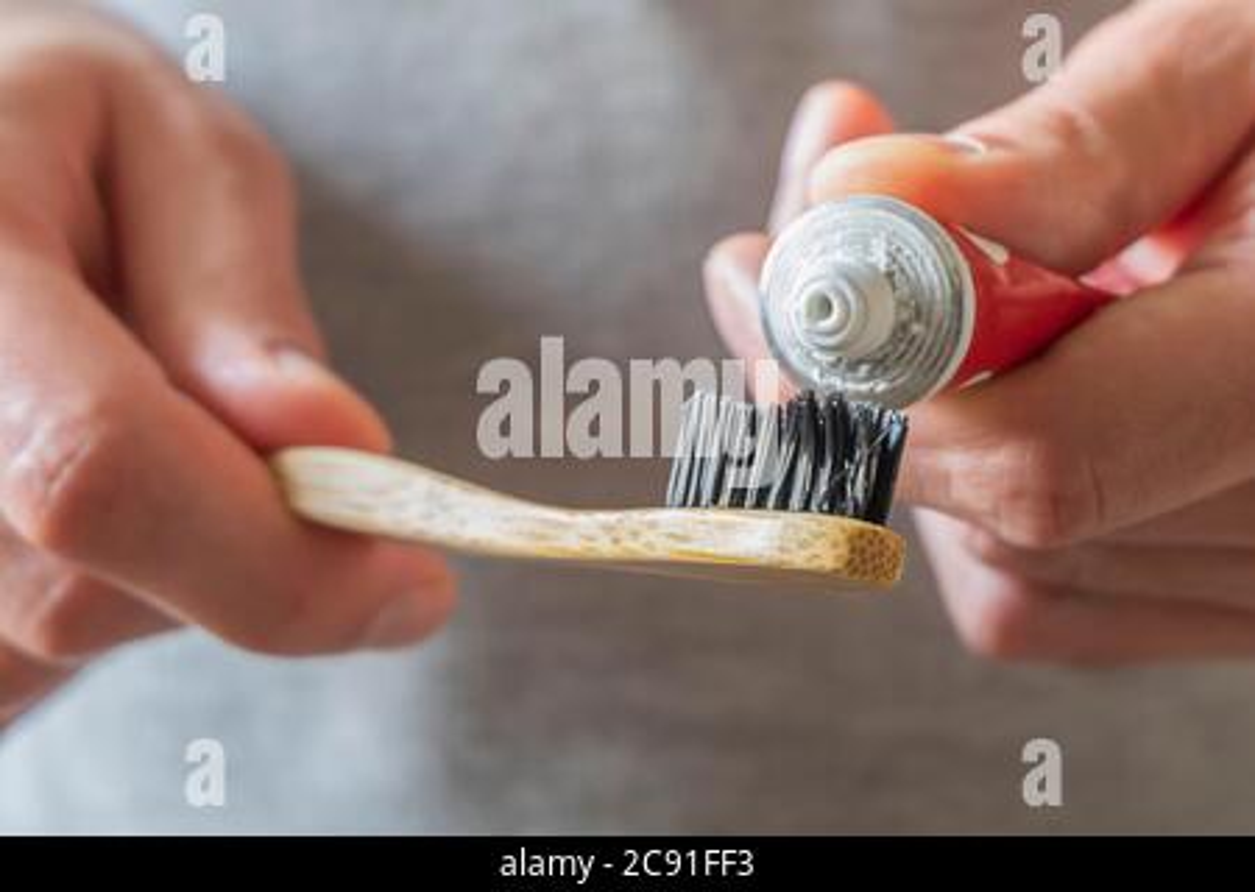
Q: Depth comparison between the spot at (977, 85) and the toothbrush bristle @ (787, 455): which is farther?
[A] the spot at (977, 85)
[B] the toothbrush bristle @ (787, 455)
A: A
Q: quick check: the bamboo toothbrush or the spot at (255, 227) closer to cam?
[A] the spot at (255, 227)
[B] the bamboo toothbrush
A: B
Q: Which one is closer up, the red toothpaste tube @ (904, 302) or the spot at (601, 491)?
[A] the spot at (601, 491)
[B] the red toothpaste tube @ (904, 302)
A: B
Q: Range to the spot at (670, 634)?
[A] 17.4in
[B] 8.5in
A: A
